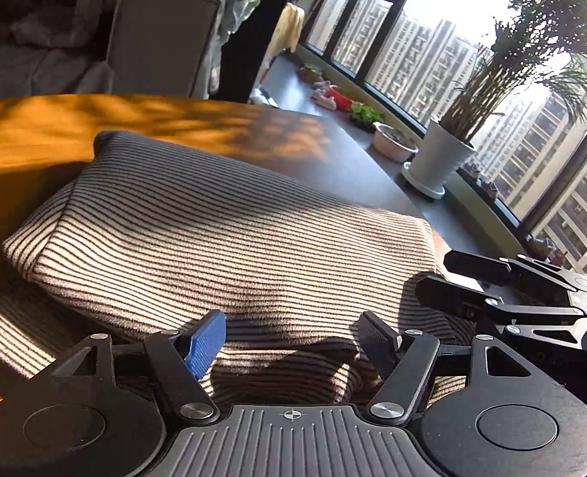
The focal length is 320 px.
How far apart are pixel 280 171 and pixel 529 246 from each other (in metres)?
1.851

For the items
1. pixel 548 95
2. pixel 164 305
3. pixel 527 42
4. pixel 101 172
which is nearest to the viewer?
pixel 164 305

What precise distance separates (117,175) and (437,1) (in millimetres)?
2857

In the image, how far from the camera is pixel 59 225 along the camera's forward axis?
0.446 feet

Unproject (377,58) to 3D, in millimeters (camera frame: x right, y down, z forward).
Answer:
(767, -1638, 2546)

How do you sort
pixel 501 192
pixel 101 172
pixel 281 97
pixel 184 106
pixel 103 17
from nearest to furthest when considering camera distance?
pixel 101 172 → pixel 184 106 → pixel 103 17 → pixel 501 192 → pixel 281 97

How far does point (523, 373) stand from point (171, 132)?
35.2cm

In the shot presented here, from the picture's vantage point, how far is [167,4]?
534mm

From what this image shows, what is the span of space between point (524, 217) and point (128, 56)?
2.115 meters

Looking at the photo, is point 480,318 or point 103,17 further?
point 103,17

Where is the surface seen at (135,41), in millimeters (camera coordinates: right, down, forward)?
(-355, -443, 563)

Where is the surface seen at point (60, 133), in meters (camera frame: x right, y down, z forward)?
(-0.233, -0.105, 0.249)

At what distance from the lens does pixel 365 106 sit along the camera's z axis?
7.689ft

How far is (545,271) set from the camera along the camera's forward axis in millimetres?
195

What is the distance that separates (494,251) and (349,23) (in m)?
2.658

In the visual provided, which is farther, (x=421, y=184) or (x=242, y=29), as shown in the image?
(x=421, y=184)

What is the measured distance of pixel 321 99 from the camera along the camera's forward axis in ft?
7.715

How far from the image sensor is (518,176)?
1650 millimetres

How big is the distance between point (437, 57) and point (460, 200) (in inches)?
45.94

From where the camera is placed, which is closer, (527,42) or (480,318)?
(480,318)

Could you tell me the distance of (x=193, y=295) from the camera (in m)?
0.152

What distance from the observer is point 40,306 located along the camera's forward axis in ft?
0.438

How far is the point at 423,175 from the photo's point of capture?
1.777 m
